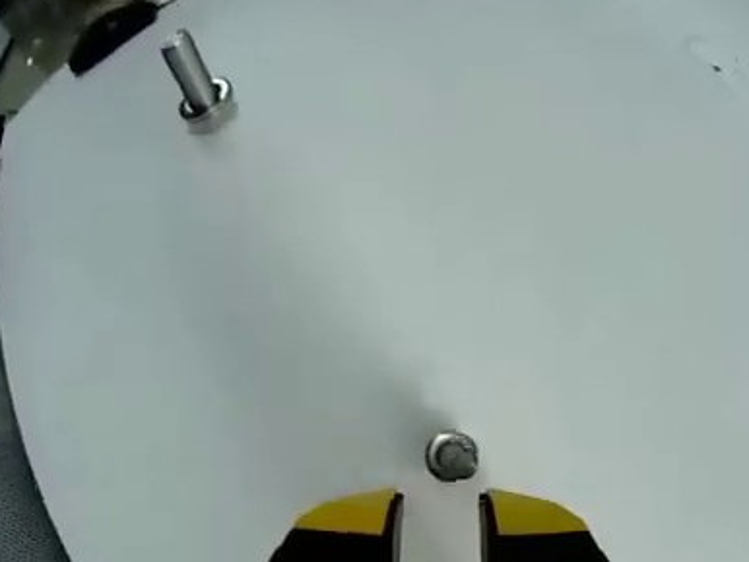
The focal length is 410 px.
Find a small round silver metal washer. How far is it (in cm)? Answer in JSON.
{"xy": [453, 456], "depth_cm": 15.5}
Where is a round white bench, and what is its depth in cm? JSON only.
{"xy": [588, 159], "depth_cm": 20.2}
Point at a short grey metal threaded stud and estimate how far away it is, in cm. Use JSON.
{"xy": [193, 78], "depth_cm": 17.7}
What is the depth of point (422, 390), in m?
0.166
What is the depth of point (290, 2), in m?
0.256
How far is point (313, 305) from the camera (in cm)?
17.8
